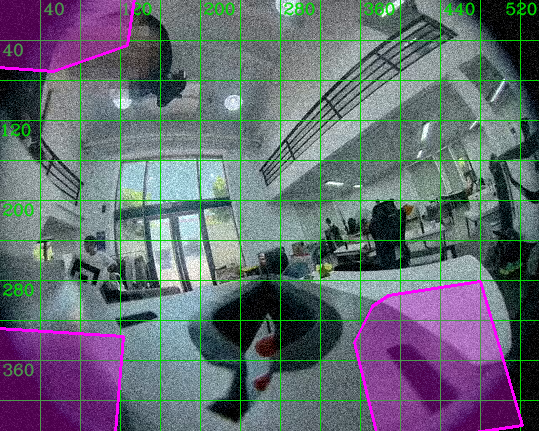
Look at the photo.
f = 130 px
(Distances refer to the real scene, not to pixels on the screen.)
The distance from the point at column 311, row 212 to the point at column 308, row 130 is 3.37 m.
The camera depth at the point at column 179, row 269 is 2.70 m.
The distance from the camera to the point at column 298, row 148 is 2.94 m.
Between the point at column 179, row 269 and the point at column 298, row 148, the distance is 4.30 m.
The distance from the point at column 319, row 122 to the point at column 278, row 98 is 1.67 m.
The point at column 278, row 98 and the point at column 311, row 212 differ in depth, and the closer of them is the point at column 278, row 98.
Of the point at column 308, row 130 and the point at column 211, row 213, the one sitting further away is the point at column 211, row 213.
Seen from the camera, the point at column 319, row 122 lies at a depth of 2.38 m.
